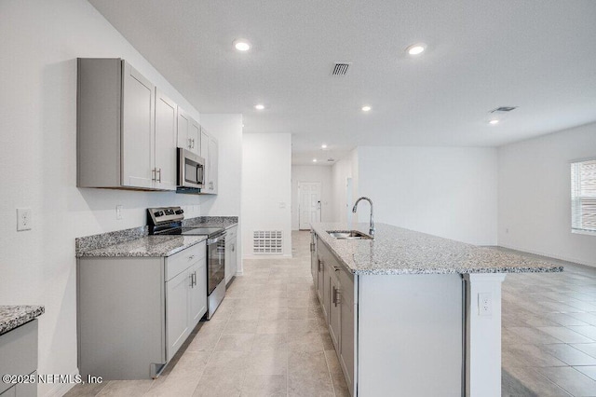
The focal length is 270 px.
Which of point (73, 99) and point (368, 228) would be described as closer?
point (73, 99)

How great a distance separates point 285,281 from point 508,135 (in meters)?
5.74

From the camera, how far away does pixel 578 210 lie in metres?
5.06

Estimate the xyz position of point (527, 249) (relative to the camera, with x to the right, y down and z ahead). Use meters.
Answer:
(5.38, 1.19, 6.23)

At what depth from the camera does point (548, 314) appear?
9.47 feet

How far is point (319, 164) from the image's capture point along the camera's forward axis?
34.8 ft

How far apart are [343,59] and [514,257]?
87.1 inches

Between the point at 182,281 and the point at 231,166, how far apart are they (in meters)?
2.59

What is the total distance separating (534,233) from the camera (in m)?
6.02

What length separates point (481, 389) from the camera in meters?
1.40

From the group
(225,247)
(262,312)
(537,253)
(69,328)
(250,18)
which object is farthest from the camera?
(537,253)

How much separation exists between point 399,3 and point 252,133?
4.07m

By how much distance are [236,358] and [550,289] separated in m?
4.32

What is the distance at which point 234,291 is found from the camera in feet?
11.8

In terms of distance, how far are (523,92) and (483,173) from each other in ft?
13.9

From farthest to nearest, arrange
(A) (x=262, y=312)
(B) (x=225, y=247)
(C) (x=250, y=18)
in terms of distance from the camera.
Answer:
(B) (x=225, y=247) → (A) (x=262, y=312) → (C) (x=250, y=18)

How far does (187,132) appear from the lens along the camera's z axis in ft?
9.73

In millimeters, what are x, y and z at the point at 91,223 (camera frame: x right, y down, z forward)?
(-1502, 180, 1935)

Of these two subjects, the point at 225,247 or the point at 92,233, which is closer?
the point at 92,233

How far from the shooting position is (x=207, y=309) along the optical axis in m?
2.67

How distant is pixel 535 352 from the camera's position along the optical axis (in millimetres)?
2172

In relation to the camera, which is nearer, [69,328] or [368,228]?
[69,328]

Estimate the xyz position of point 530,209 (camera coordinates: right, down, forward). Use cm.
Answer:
(536, 25, 612)
